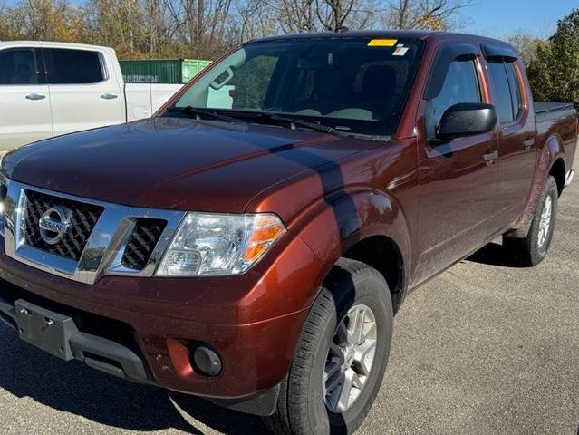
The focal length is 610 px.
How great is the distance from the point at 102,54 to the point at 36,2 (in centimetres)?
3002

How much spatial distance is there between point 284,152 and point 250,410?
3.61 feet

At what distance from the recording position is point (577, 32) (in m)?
26.8

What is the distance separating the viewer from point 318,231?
2347mm

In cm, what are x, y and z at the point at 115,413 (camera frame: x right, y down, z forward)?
(-84, 95, 293)

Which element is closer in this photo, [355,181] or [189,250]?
[189,250]

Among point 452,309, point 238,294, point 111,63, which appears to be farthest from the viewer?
point 111,63

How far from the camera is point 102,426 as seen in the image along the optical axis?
9.28 ft

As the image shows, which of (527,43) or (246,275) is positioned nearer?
(246,275)

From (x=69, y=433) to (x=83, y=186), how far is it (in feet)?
3.89

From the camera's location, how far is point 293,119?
337cm

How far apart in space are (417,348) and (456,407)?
695 millimetres

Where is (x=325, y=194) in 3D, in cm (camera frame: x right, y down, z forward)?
(14, -9, 247)

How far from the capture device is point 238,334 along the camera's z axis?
2.11 metres

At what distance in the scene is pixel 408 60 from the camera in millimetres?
3453

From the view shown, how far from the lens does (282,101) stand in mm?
3631

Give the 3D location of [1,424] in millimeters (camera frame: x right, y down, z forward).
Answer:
(-1343, 965, 2796)

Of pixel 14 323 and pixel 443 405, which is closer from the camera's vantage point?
pixel 14 323

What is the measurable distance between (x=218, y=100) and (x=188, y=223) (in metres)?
1.84

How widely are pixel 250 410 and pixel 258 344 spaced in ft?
1.16

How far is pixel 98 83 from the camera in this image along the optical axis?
909 centimetres

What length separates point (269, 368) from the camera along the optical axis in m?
2.21

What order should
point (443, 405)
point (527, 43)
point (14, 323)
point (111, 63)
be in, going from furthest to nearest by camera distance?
point (527, 43)
point (111, 63)
point (443, 405)
point (14, 323)
